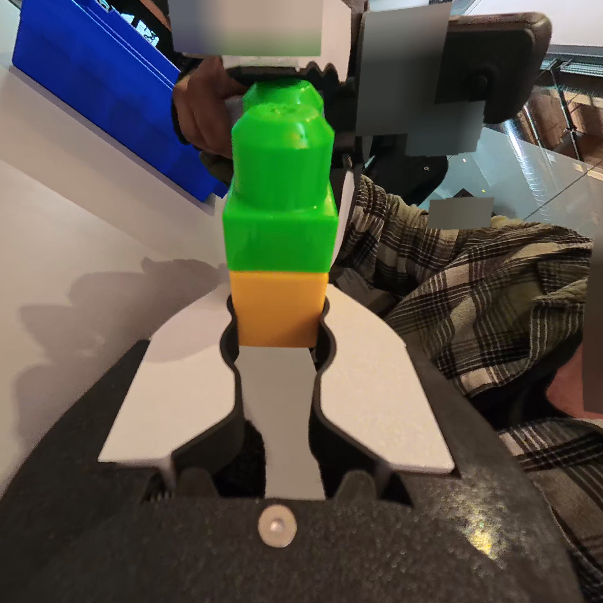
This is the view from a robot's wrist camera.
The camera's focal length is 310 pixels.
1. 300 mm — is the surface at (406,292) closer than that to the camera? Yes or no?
No.
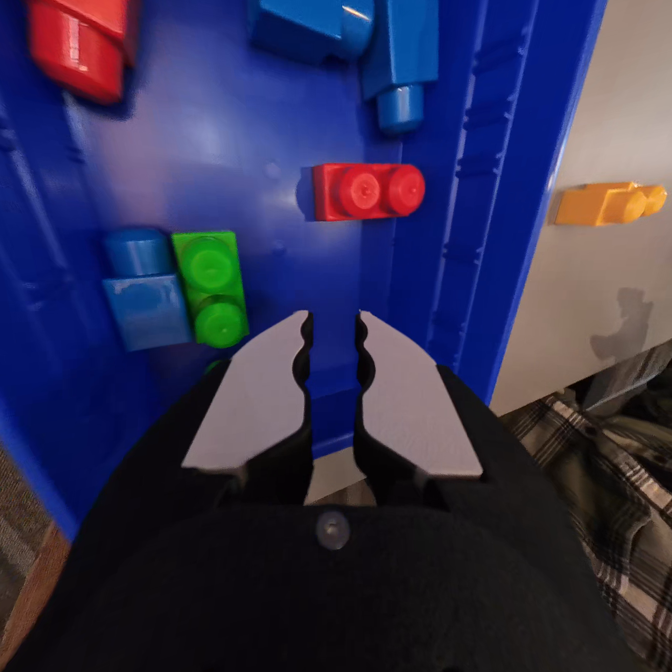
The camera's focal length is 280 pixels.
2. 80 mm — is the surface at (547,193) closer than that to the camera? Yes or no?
No.
